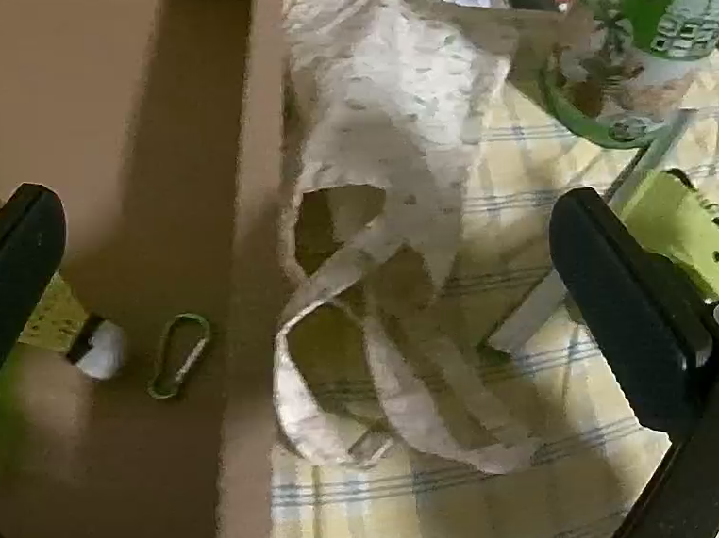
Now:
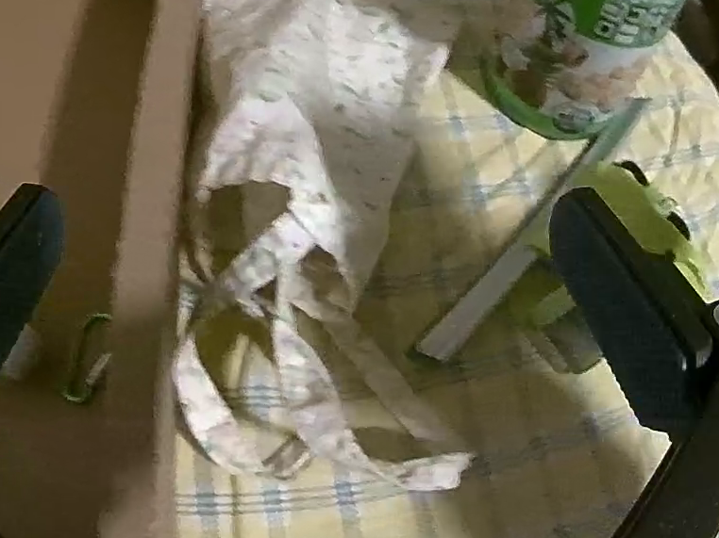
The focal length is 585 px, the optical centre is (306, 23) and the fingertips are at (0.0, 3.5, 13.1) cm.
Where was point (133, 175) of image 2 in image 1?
[241, 181]
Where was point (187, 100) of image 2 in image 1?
[281, 108]
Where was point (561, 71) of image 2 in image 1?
[619, 83]
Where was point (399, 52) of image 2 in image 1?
[464, 64]
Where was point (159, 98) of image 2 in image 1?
[259, 106]
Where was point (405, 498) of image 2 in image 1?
[475, 486]
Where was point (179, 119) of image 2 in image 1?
[276, 126]
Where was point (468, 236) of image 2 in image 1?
[532, 238]
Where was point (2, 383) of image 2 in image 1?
[87, 382]
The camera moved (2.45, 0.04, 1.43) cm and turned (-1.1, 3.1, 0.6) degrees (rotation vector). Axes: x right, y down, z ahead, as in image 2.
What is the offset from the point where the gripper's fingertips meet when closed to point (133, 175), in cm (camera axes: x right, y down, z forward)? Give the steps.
Same point in image 1: (241, 181)
Lens distortion: too large to triangulate
Depth by eye ≈ 17.8 cm
Right of the camera ≈ -5.6 cm
Down from the camera ≈ 4.9 cm
Offset = (right, down, depth) − fingertips = (-5.6, 4.9, 17.8) − (0.0, 3.5, 13.1) = (-5.6, 1.4, 4.7) cm
Would the fingertips close on that exact spot? no
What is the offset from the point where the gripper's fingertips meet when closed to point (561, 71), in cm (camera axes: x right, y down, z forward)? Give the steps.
Same point in image 1: (619, 83)
Lens distortion: too large to triangulate
Depth by eye ≈ 29.3 cm
Right of the camera ≈ 13.7 cm
Down from the camera ≈ 2.6 cm
Offset = (right, down, depth) − fingertips = (13.7, 2.6, 29.3) − (0.0, 3.5, 13.1) = (13.7, -0.9, 16.2) cm
Would the fingertips close on that exact spot? no
